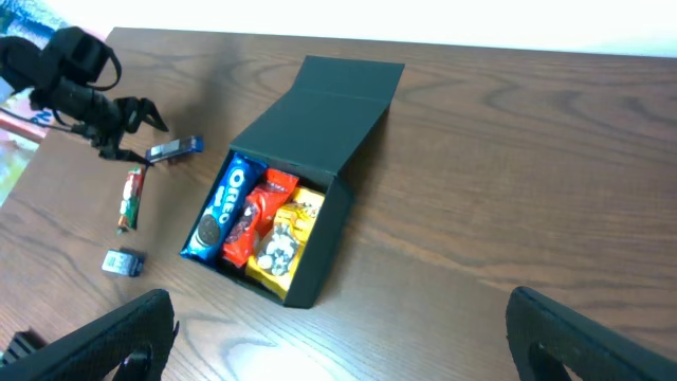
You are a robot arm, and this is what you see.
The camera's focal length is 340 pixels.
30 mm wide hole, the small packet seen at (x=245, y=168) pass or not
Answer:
No.
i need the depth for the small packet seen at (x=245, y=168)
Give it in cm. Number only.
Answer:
53.5
